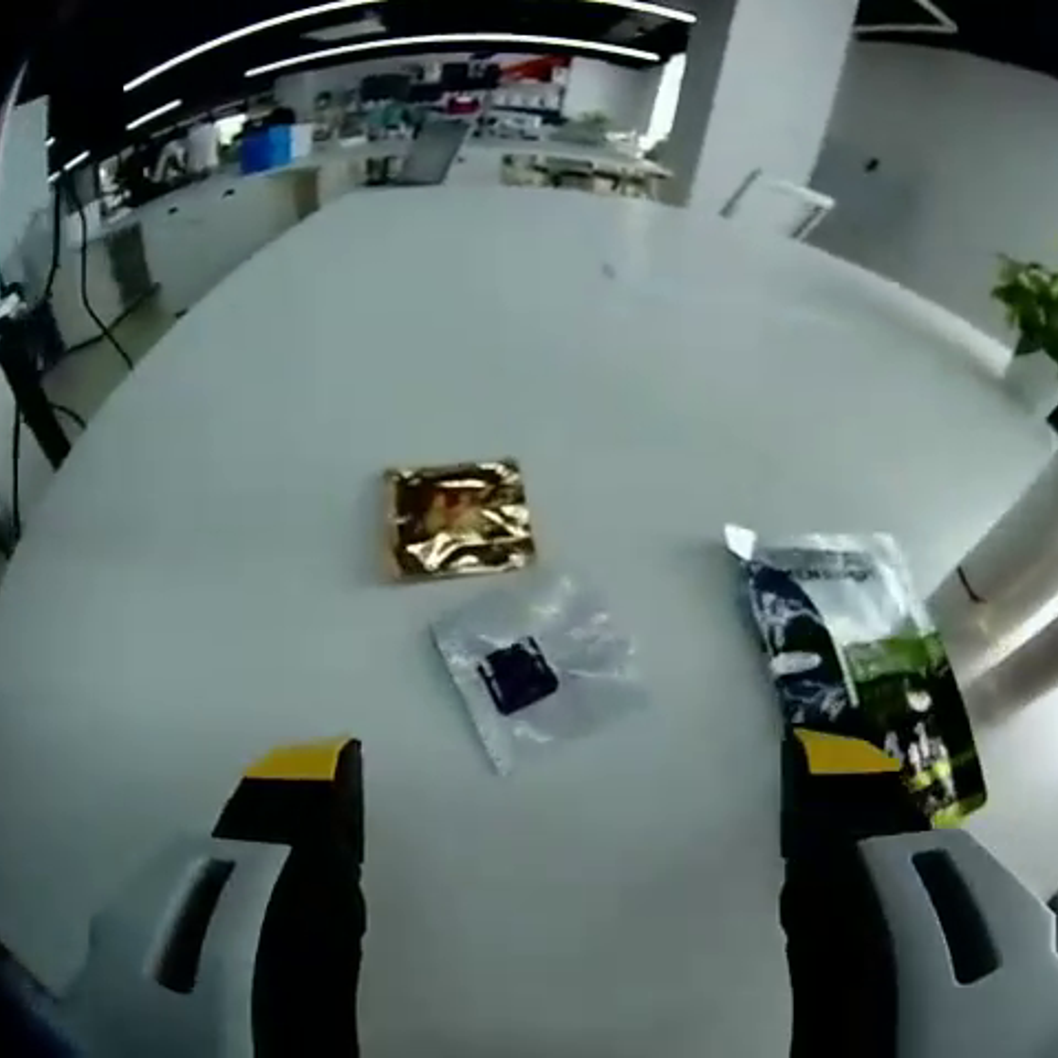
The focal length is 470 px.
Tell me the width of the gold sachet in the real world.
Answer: 59mm
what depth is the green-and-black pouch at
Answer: 163mm
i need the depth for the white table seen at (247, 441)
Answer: 212mm
